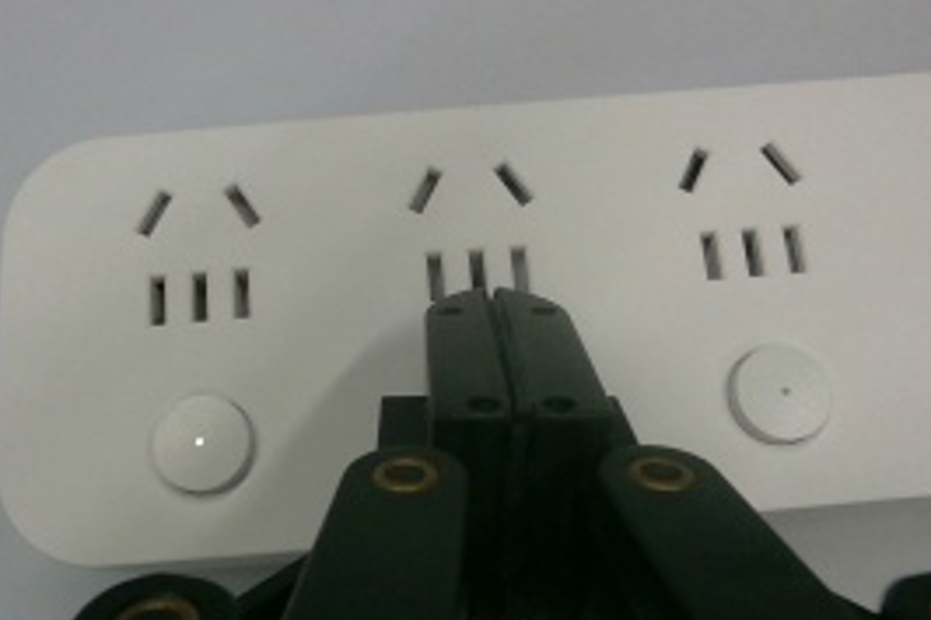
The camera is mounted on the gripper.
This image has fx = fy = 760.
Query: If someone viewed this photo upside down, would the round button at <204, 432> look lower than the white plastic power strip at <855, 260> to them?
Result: No
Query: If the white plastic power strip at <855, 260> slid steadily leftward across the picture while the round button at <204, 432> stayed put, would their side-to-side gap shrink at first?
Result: Yes
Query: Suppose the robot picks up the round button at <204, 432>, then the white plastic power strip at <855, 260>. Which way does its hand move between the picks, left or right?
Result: Right
